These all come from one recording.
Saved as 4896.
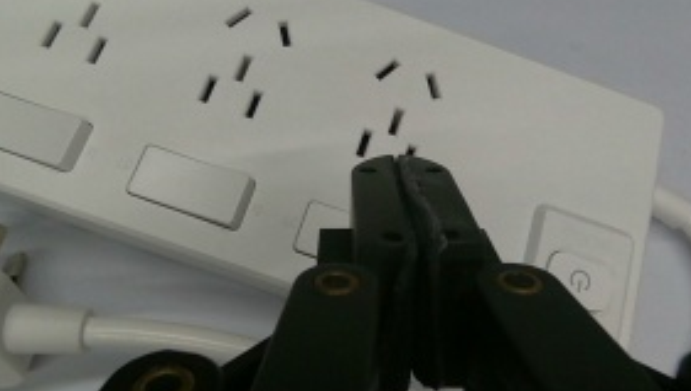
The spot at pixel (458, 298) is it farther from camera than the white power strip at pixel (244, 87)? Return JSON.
{"result": false}

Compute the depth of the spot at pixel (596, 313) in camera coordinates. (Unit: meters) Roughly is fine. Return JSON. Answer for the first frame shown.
{"result_m": 0.14}

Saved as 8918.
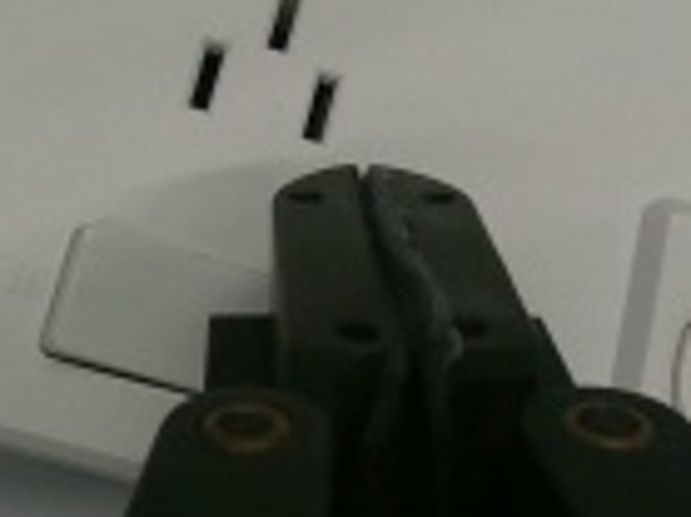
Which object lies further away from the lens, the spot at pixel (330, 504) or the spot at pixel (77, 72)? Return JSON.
{"result": "spot at pixel (77, 72)"}

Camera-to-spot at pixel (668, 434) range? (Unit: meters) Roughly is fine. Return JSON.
{"result_m": 0.08}

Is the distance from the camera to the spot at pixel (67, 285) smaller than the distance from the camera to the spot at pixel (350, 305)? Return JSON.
{"result": false}

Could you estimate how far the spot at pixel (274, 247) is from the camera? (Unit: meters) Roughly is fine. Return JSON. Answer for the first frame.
{"result_m": 0.13}

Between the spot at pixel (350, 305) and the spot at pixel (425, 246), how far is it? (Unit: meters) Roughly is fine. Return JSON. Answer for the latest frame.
{"result_m": 0.01}

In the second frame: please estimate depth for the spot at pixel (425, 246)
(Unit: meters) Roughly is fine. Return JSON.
{"result_m": 0.09}

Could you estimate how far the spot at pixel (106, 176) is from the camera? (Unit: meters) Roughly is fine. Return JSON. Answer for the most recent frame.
{"result_m": 0.11}

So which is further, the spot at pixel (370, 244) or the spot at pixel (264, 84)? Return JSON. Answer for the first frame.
{"result": "spot at pixel (264, 84)"}

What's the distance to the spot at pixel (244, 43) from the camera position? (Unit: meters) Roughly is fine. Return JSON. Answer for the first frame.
{"result_m": 0.15}

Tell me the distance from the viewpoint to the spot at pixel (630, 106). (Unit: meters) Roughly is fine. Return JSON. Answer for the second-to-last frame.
{"result_m": 0.15}

